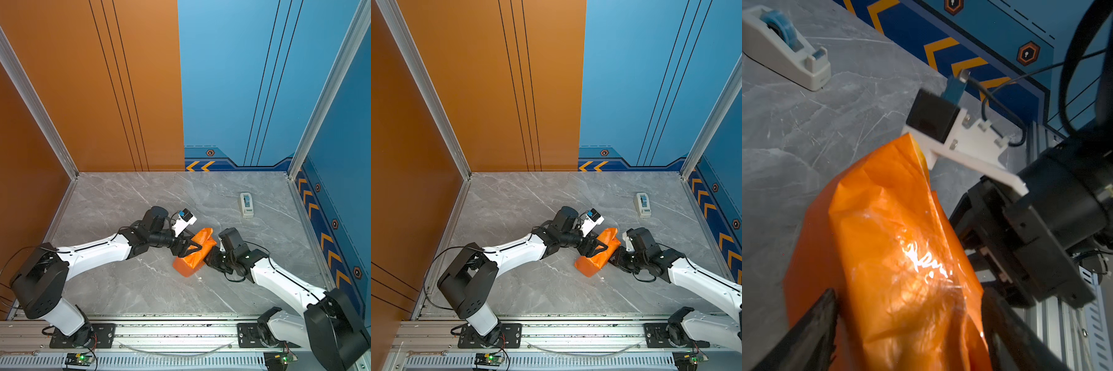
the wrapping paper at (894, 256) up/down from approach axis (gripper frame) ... 1.9 cm up
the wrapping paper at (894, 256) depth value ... 9.1 cm
